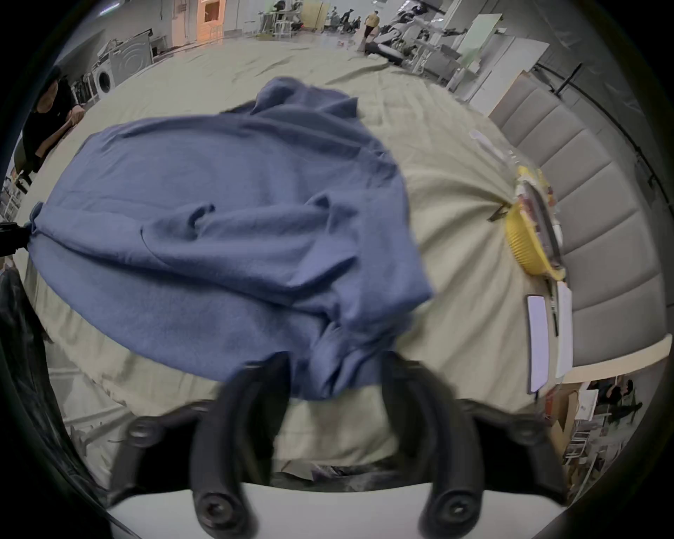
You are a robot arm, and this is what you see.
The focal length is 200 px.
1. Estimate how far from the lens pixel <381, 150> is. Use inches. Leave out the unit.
10.8
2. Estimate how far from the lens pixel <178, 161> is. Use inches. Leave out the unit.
8.9
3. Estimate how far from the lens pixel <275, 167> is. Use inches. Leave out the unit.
9.6
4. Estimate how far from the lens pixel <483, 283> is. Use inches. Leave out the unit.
7.9
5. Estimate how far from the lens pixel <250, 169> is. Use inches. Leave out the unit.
9.3
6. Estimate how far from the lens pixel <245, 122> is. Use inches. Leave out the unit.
9.9
